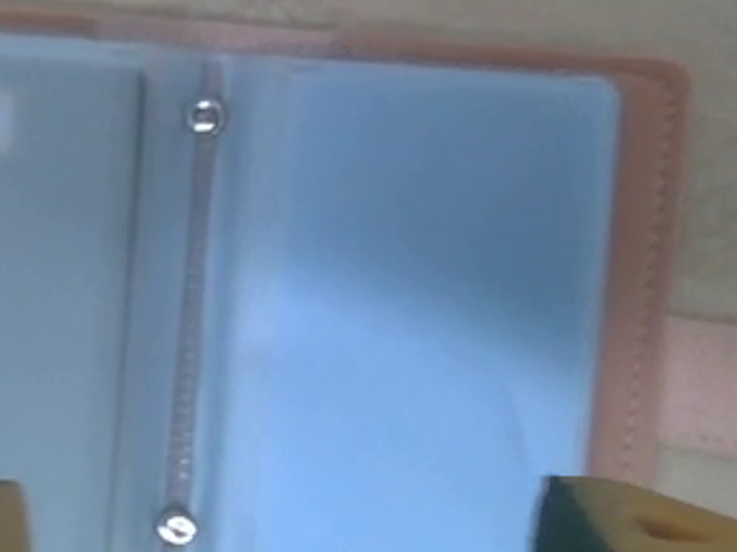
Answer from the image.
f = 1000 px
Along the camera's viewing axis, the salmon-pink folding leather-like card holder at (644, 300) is 6.7 in out.
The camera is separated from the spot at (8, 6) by 6.9 in.
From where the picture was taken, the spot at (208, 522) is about 7.1 in away.
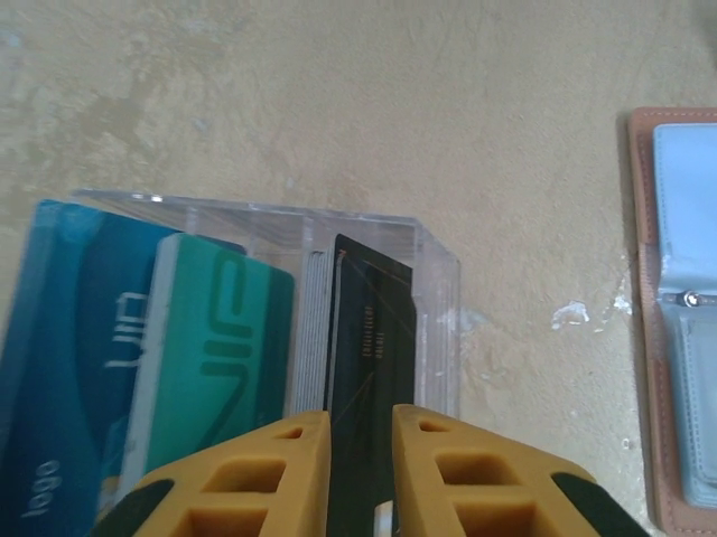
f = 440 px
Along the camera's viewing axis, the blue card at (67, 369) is 4.3 in out.
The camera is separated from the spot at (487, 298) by 6.7 in.
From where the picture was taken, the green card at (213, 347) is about 4.8 in away.
